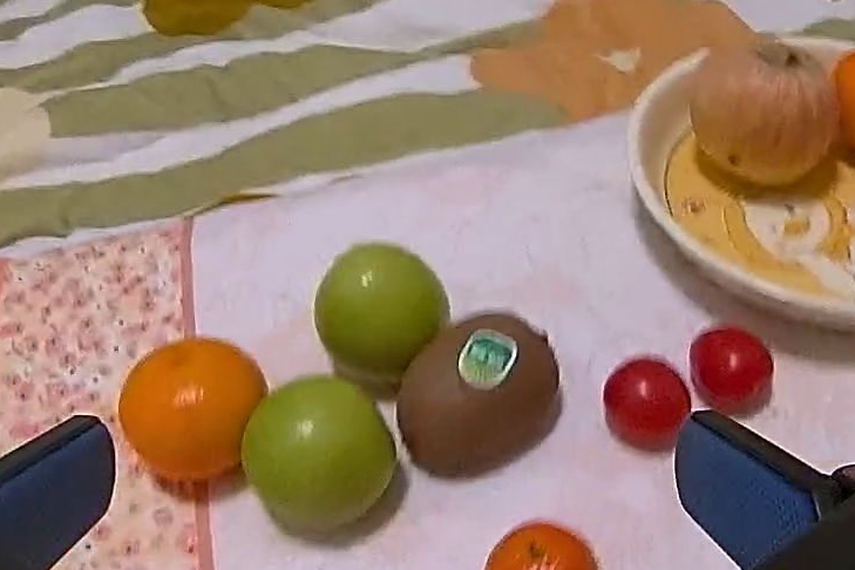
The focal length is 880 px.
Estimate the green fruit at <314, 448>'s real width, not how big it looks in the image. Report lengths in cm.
Just about 5.0 cm.
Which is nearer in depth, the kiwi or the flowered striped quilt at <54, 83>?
The kiwi, by the look of it.
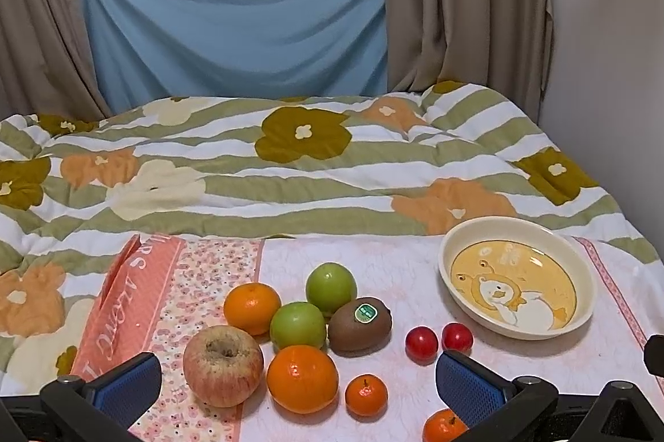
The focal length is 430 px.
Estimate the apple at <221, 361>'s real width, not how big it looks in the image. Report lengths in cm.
Just about 6.8 cm.
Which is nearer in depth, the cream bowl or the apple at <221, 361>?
The apple, by the look of it.
